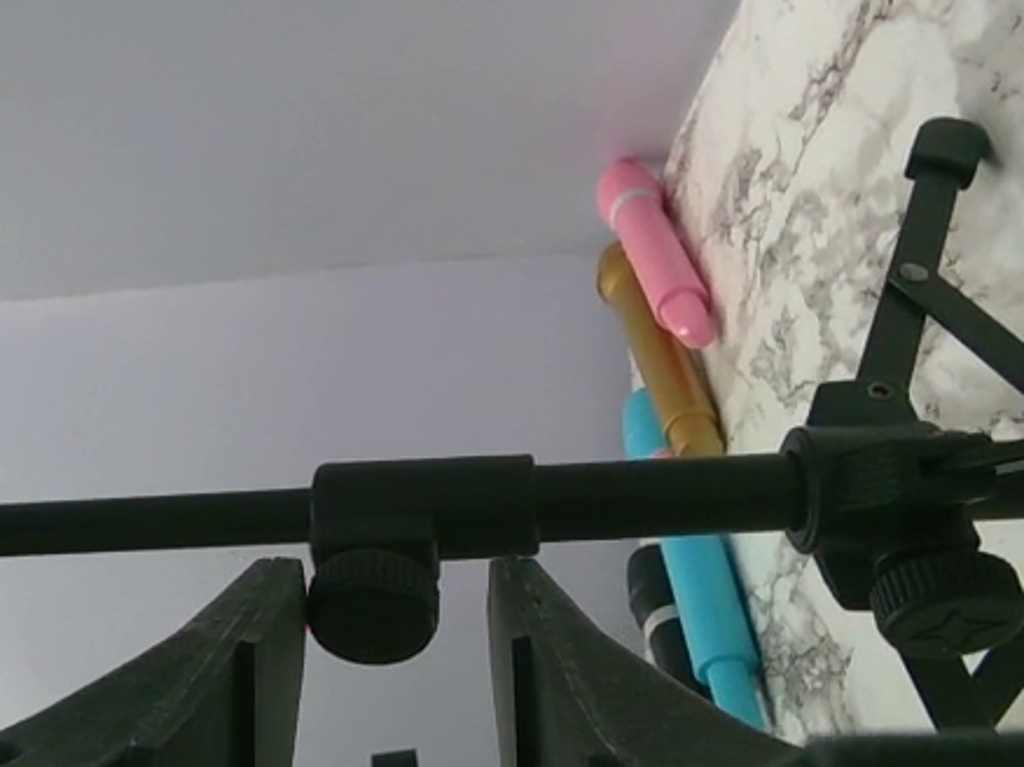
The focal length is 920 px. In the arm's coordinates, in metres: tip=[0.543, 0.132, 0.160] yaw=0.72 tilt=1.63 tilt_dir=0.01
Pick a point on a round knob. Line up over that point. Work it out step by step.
Round knob: pixel (375, 604)
Going straight down, the gripper lands at: (412, 573)
Gap right in the image ≈ -0.005 m
Gap up in the image ≈ 0.004 m
Image right, in the arm's axes = (cos(yaw), sin(yaw)) = (cos(0.72), sin(0.72)) = (0.752, 0.659)
Image up, in the arm's axes = (-sin(yaw), cos(yaw)) = (-0.659, 0.752)
Move = gap right × image right + gap up × image up = -0.005 × (0.752, 0.659) + 0.004 × (-0.659, 0.752) = (-0.006, 0.000) m
Target = tip + move = (0.543, 0.132) + (-0.006, 0.000) = (0.537, 0.132) m
Length of the move = √((-0.006)² + 0.000²) = 0.006 m
Lined up to begin with (within 0.02 m)? 0.006 < 0.02, so yes
